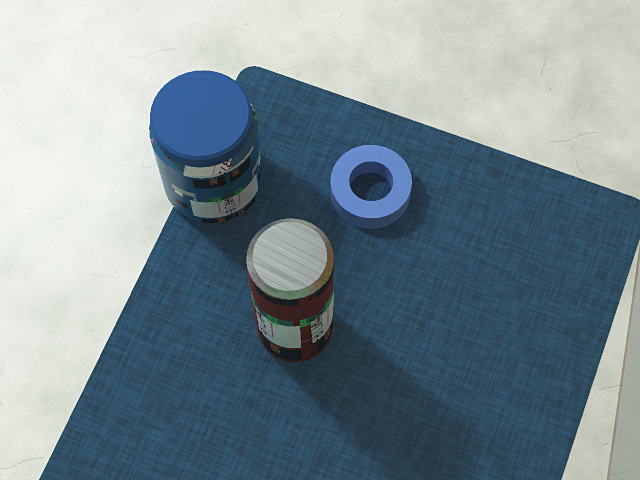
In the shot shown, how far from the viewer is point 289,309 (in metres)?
0.749

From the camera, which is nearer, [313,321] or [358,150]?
[313,321]

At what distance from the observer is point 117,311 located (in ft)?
2.848

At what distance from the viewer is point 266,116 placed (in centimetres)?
92.8

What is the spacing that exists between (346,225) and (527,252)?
13.2 cm

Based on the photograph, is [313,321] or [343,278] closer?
[313,321]

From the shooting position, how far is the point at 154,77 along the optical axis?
0.943 m

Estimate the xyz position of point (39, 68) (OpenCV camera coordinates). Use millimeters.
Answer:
(-217, -132, 946)

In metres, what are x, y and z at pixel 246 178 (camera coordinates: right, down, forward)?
(-0.051, -0.043, 0.849)

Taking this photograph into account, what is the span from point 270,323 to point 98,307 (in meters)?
0.152

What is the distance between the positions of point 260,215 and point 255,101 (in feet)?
0.313

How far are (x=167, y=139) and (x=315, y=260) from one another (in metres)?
0.142

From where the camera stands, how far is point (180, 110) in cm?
81.3

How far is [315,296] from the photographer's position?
0.742 m

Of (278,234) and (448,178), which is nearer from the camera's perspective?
(278,234)

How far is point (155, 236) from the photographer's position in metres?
0.891

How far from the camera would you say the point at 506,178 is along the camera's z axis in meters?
0.907

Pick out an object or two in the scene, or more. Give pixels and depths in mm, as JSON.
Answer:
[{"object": "can", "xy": [292, 288], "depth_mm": 731}]
